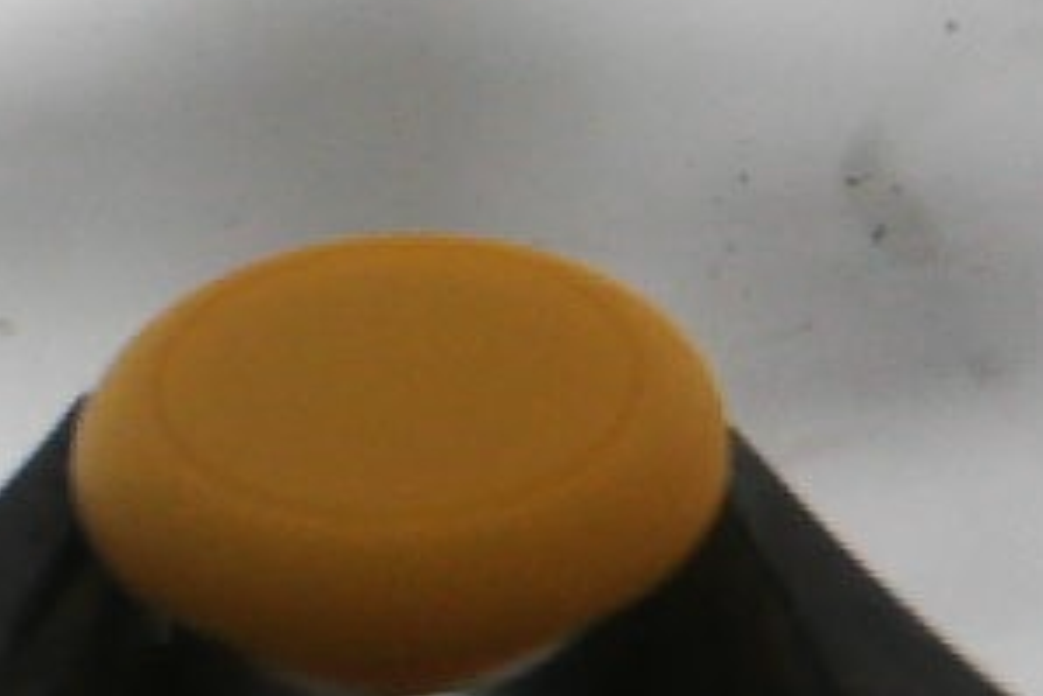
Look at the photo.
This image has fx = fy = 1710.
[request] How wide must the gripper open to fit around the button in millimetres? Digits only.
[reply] 38
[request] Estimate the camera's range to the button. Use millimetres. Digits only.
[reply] 96
